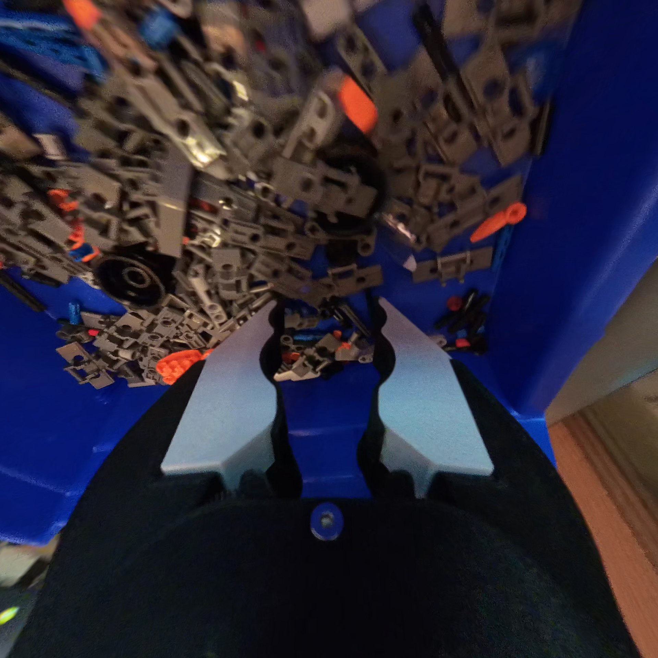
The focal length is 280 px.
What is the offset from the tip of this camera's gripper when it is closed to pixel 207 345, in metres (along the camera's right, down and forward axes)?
(-0.077, 0.026, 0.023)

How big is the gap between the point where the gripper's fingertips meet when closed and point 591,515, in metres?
0.358

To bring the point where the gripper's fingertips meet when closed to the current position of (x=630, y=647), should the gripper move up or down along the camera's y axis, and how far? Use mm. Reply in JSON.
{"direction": "down", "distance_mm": 61}

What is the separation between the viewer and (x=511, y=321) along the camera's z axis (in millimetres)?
141

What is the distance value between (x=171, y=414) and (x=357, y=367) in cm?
13.2

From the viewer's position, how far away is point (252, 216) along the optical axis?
0.114 m

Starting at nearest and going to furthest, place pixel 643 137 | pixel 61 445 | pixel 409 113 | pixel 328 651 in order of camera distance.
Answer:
pixel 328 651
pixel 643 137
pixel 409 113
pixel 61 445

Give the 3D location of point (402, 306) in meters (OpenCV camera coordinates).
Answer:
(0.043, -0.013, 0.161)

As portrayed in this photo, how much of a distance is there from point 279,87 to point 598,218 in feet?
0.338

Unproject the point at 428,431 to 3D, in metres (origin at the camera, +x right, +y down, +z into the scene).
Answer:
(0.025, 0.026, 0.069)

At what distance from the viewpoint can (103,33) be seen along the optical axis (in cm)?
7.2

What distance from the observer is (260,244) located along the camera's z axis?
0.119 metres

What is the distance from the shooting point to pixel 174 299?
0.142m

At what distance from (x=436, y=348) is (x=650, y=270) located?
0.116 meters

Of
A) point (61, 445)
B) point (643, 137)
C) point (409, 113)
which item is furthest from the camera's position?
point (61, 445)

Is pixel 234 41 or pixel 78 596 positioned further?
pixel 234 41

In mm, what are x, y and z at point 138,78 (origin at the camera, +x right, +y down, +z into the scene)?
(-55, -72, 79)

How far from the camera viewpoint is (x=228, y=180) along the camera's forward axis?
10.8cm

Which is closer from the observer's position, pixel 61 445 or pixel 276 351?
pixel 276 351

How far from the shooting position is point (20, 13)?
0.257ft

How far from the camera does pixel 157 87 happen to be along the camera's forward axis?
8.0 cm

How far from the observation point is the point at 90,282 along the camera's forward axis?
14.6cm

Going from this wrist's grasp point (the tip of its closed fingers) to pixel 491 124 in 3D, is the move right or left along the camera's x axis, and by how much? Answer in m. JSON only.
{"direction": "right", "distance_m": 0.057}

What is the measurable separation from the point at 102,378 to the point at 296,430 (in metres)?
0.139

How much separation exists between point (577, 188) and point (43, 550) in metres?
5.902
